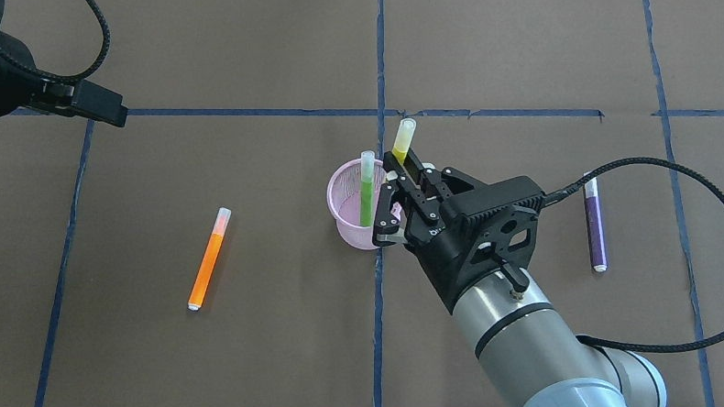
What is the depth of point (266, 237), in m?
0.83
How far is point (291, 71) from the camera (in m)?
0.92
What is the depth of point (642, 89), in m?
0.92
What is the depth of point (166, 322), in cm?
79.1
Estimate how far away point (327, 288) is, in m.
0.81
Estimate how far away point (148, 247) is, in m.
0.83
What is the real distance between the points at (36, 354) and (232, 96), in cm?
40.9
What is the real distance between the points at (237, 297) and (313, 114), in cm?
27.0
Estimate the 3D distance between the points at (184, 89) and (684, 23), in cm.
73.9
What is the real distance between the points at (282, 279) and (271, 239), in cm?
5.4
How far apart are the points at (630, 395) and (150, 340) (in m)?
0.56
